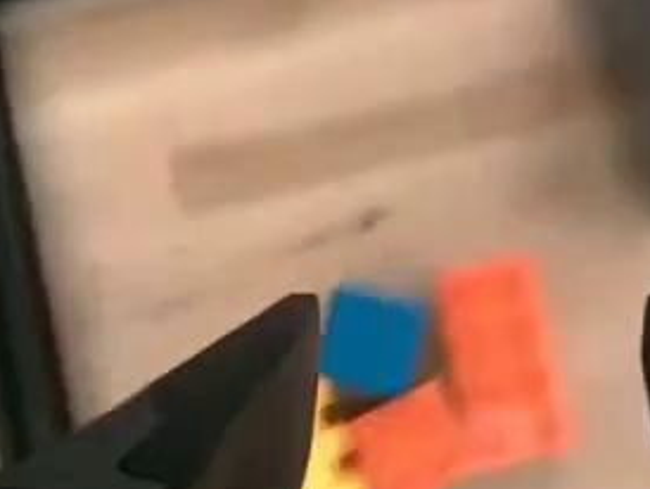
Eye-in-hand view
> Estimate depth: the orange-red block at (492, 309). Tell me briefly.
I'd say 24.1 cm.
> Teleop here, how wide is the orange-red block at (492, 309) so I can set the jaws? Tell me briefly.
Best guess: 3.4 cm.
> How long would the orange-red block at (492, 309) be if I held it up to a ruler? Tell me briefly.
I'd say 6.2 cm.
